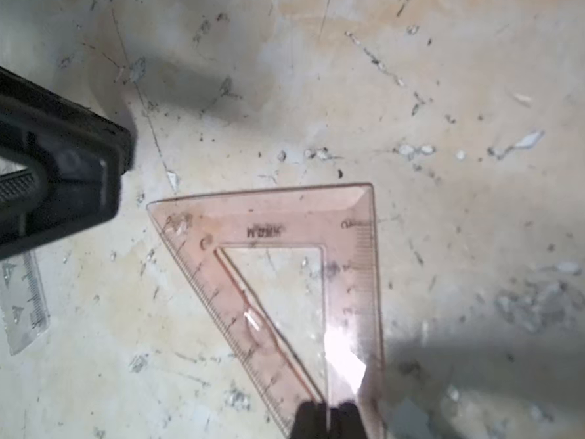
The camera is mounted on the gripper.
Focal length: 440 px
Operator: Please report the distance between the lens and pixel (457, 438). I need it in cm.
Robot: 9.9 centimeters
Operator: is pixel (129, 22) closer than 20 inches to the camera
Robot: yes
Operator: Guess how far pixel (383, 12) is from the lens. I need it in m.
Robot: 0.106 meters
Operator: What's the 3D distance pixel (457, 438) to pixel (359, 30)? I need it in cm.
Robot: 9.3 centimeters
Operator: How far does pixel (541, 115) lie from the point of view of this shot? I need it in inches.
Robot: 3.4 inches
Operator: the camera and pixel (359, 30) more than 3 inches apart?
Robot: yes
